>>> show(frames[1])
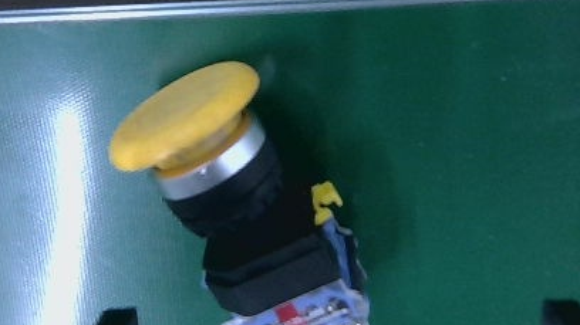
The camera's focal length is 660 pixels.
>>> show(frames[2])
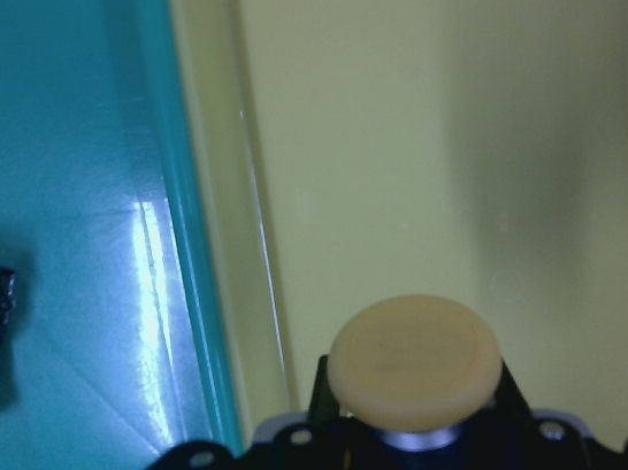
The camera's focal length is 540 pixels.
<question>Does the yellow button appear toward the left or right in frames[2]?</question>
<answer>right</answer>
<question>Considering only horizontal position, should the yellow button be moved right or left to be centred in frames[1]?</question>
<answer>right</answer>
